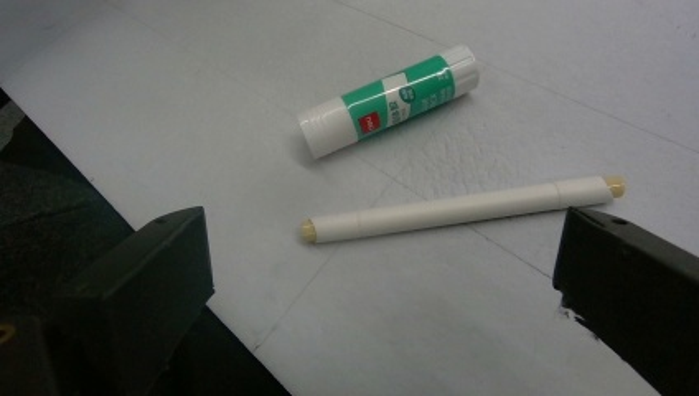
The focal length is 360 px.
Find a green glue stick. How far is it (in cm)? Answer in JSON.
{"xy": [388, 99], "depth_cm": 18.3}
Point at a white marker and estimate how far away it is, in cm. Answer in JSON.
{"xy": [460, 213], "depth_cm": 16.8}
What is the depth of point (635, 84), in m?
0.19
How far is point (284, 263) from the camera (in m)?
0.18
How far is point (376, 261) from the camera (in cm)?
17.4
